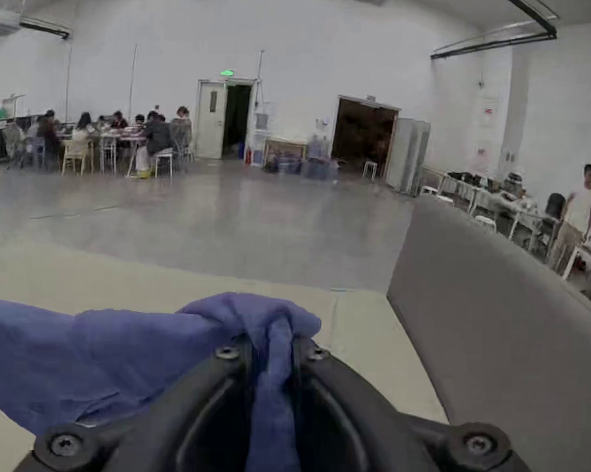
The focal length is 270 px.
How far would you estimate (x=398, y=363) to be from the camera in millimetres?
832

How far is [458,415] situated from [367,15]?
7.752 meters

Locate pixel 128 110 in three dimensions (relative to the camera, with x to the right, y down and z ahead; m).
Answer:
(-4.498, -3.395, 5.815)

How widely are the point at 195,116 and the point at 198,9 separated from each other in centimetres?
294.7

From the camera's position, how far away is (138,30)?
16.035ft

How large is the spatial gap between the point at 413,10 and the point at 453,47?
1477mm

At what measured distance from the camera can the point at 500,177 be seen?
18.005 ft

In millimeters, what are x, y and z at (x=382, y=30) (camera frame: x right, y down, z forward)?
(2384, -5186, 5365)

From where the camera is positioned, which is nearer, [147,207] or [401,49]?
[147,207]

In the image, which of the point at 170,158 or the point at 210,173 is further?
the point at 210,173

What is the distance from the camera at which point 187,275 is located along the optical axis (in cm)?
112.8

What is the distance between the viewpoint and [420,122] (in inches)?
213.63

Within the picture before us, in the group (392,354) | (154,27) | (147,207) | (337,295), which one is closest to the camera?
(392,354)

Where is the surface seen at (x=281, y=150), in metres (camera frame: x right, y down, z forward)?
(-0.311, -2.016, 6.134)

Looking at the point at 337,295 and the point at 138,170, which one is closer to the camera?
the point at 337,295

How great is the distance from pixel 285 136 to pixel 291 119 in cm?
45.3

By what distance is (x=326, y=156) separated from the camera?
6.392 m

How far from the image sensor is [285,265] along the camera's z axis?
2386 millimetres

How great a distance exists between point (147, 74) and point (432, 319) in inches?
305.81

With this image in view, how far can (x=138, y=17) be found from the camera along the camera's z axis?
4717 millimetres

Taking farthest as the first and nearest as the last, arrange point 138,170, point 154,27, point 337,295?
point 154,27
point 138,170
point 337,295

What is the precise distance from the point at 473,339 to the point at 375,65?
7.087m

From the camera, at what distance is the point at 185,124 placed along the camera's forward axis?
469.6 cm
